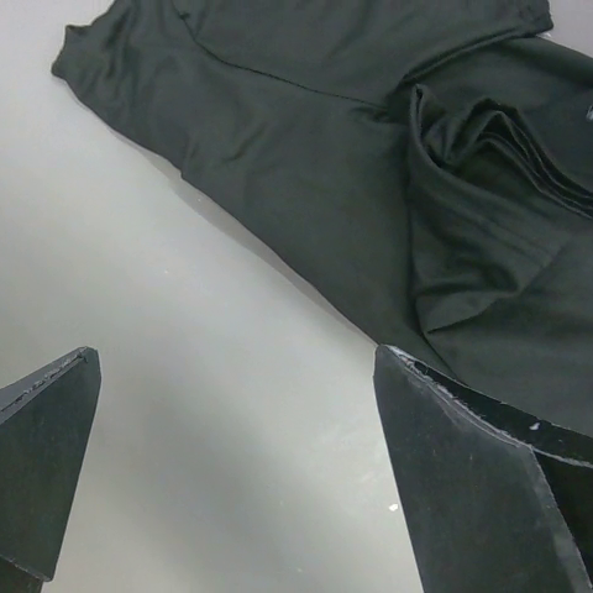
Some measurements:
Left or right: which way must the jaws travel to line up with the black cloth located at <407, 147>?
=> Right.
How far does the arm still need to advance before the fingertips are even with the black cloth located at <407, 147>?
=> 16 centimetres.
